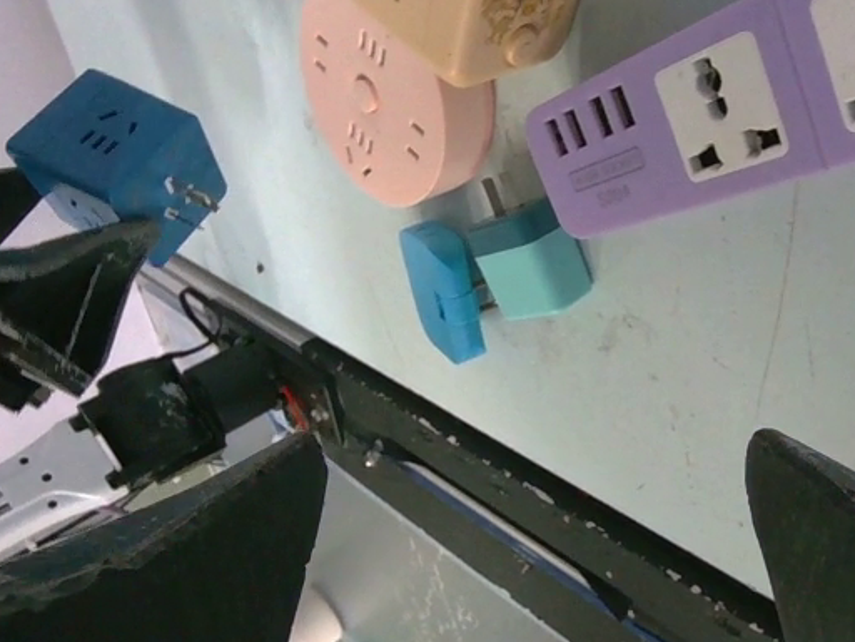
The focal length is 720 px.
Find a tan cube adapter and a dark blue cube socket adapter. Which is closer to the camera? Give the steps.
Tan cube adapter: at (478, 10), depth ≈ 21.3 cm
Dark blue cube socket adapter: at (114, 154), depth ≈ 31.7 cm
Compare the depths: 21.3 < 31.7
Answer: tan cube adapter
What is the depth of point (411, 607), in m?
0.66
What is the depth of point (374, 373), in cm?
51.0
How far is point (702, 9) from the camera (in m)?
0.22
